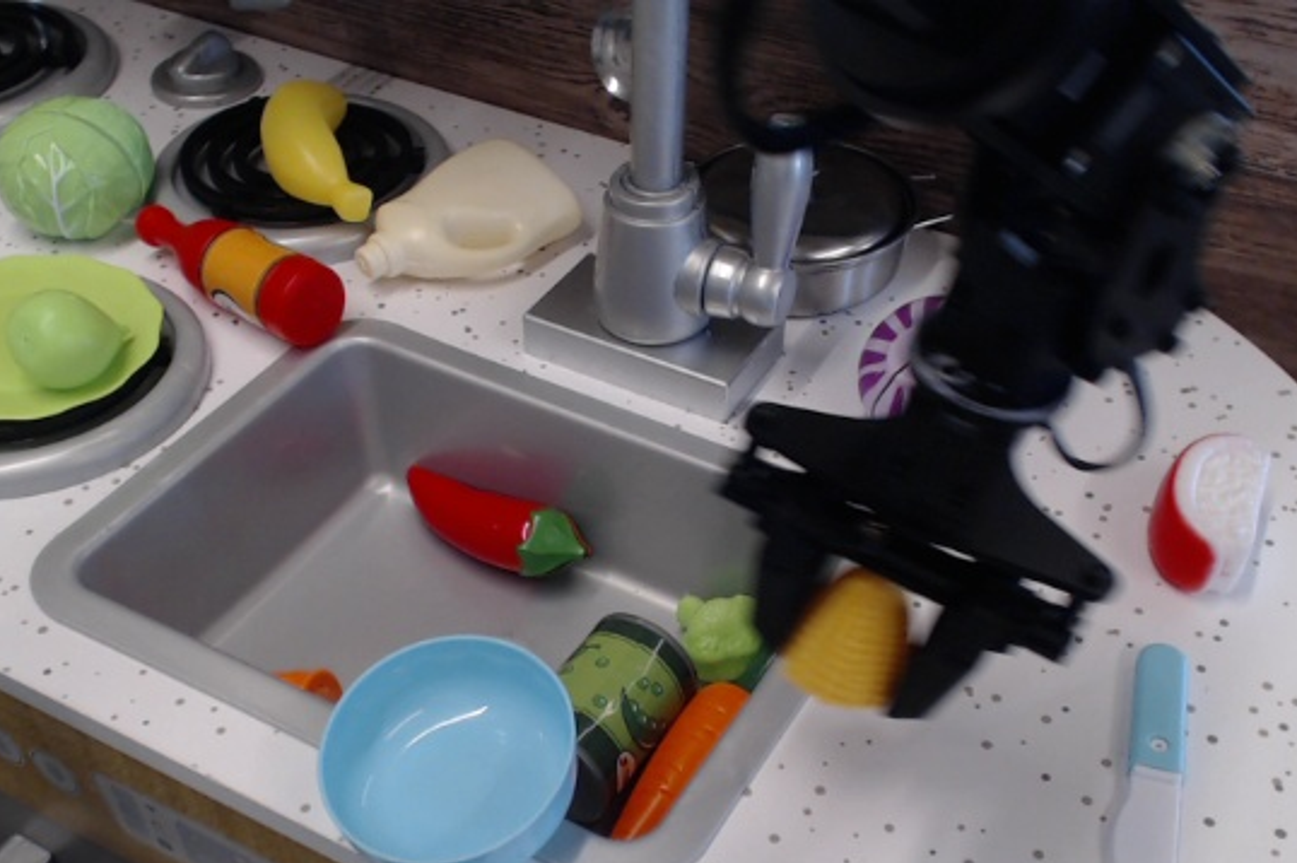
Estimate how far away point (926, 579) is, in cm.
38.1
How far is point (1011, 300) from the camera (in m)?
0.314
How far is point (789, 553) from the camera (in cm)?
38.3
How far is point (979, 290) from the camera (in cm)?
32.0
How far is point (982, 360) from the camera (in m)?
0.326
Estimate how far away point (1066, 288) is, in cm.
30.3
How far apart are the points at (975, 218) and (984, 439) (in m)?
0.052
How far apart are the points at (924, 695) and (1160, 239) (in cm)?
14.6
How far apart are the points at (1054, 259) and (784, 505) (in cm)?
9.9
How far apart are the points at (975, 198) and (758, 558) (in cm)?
11.3
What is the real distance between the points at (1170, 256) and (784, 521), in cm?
11.7
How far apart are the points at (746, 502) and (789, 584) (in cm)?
2.5
